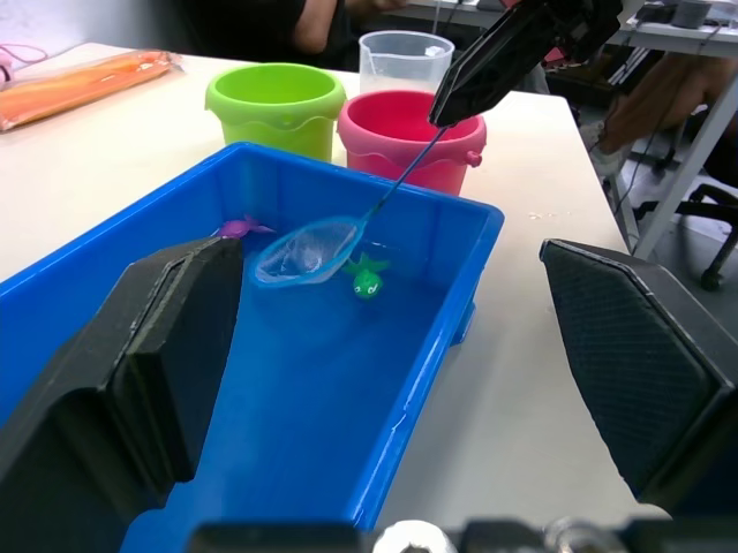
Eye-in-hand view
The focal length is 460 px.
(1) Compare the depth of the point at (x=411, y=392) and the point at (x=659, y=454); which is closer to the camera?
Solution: the point at (x=659, y=454)
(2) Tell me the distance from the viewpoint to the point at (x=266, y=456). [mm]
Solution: 206 mm
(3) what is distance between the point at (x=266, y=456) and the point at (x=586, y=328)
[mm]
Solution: 168 mm
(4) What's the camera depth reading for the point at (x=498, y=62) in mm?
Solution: 238 mm
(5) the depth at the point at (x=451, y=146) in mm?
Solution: 294 mm
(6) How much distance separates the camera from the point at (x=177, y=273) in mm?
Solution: 69 mm
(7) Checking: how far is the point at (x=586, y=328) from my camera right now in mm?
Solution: 82 mm
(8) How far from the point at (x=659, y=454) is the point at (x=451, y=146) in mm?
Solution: 255 mm
